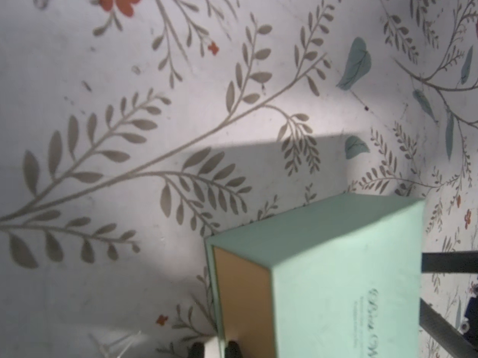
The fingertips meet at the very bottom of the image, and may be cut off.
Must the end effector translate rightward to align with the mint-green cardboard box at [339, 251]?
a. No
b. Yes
b.
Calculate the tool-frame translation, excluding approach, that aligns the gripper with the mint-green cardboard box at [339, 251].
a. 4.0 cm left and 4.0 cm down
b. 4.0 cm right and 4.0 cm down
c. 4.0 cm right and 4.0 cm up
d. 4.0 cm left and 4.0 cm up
c.
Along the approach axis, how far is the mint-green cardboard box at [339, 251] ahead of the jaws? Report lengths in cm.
0.5 cm
